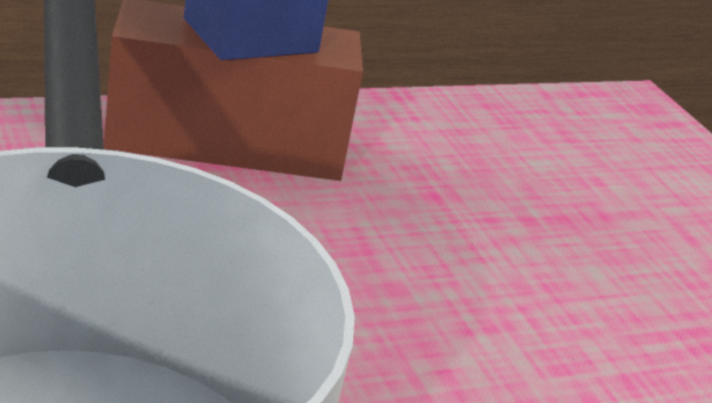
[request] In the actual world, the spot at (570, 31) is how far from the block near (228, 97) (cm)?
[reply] 213.2 cm
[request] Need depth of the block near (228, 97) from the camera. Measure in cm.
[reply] 63.8 cm
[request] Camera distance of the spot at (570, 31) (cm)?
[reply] 268.6 cm
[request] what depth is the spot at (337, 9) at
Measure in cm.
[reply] 257.3 cm
